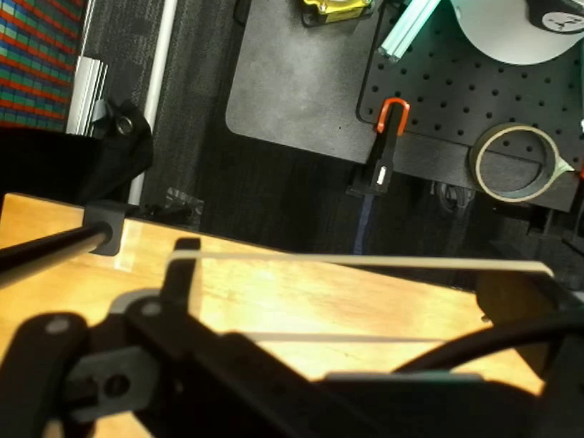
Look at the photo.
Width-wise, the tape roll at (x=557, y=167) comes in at 8.9 cm.
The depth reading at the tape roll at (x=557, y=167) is 55.2 cm.
